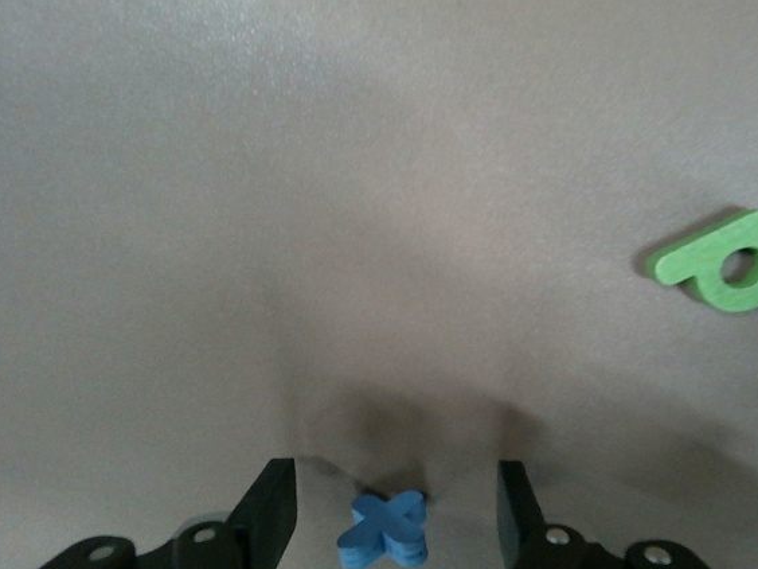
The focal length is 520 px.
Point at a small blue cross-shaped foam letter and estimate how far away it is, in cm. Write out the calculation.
Pixel: (386, 530)
Edges: (343, 533), (423, 527)
Span in pixels = √((423 − 343)² + (533 − 527)²) = 80 px
True span ≈ 2.2 cm
Distance from the camera = focal length × true span ÷ span in pixels = 520 × 2.2 ÷ 80 = 14.3 cm
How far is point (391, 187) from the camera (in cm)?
14.1
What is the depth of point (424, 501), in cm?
15.7
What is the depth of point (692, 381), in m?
0.149
